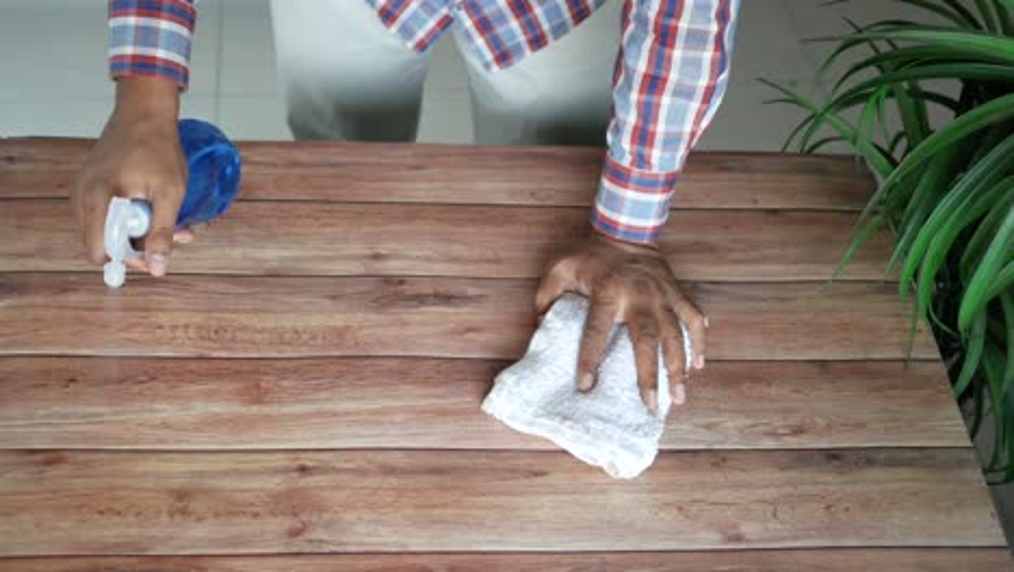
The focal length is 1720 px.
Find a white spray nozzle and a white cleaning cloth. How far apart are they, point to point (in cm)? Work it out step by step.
White spray nozzle: at (122, 232), depth ≈ 156.1 cm
White cleaning cloth: at (575, 410), depth ≈ 162.7 cm
Gap in the image plane ≈ 44.7 cm
Depth gap = 162.7 - 156.1 = 6.6 cm
Distance = √(gap in the image plane² + depth gap²) = √(44.7² + 6.6²) = 45.2 cm
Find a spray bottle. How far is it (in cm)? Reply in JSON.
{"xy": [196, 202], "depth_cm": 172.4}
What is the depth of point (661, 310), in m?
1.688
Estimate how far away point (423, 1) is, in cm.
183.1
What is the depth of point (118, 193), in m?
1.582
